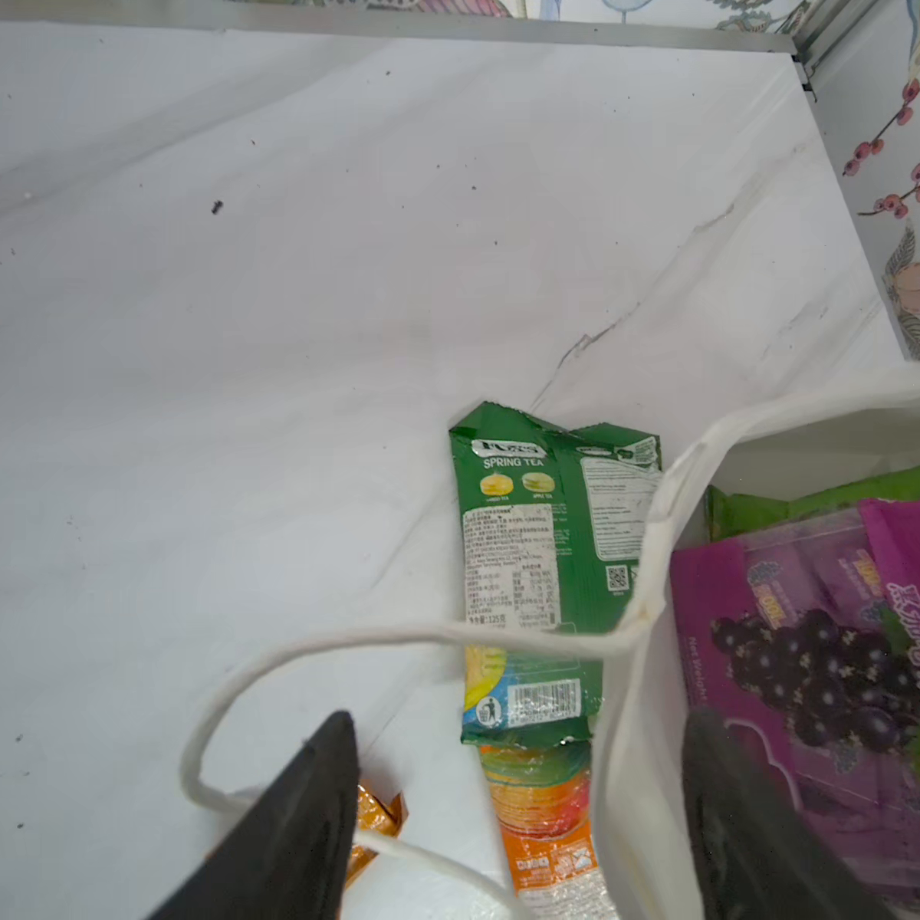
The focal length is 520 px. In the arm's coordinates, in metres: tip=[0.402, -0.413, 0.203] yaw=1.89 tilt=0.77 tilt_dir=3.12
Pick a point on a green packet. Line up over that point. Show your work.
Green packet: at (557, 490)
Going straight down, the gripper lands at: (402, 645)
Gap right in the picture: about 0.077 m
Gap up in the picture: about 0.076 m
Picture right, in the arm's axes = (cos(yaw), sin(yaw)) = (cos(1.89), sin(1.89)) = (-0.314, 0.949)
Picture up, in the arm's axes = (-sin(yaw), cos(yaw)) = (-0.949, -0.314)
Move = gap right * picture right + gap up * picture up = 0.077 * (-0.314, 0.949) + 0.076 * (-0.949, -0.314) = (-0.096, 0.049) m
Goal = tip + move = (0.402, -0.413) + (-0.096, 0.049) = (0.306, -0.364) m
Distance to move = sqrt((-0.096)^2 + 0.049^2) = 0.108 m
Lined up before the move (within 0.02 m)? 0.108 >= 0.02, so no
